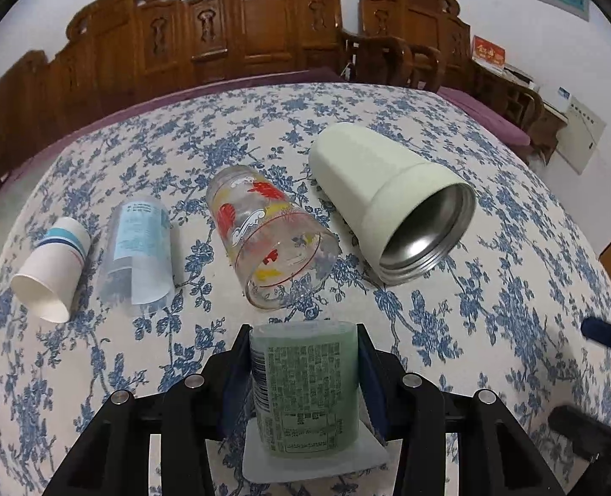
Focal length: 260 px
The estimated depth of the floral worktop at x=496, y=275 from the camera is 8 inches.
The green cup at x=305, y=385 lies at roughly 3 inches from the camera.
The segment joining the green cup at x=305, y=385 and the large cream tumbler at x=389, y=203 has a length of 4 inches.
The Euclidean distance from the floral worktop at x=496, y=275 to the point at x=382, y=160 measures 6 inches.
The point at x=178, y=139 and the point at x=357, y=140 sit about 12 inches from each other.
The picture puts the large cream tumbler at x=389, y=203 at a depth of 6 inches.
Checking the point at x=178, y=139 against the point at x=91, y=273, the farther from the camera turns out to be the point at x=178, y=139.
